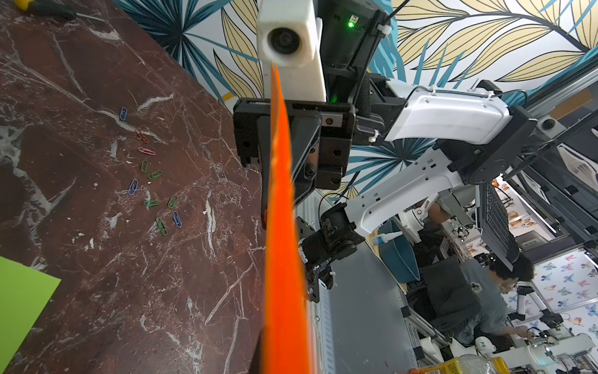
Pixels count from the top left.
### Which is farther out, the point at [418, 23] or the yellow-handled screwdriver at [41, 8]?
The point at [418, 23]

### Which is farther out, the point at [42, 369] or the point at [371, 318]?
The point at [371, 318]

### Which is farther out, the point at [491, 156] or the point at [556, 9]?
The point at [556, 9]

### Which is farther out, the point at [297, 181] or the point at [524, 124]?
The point at [524, 124]

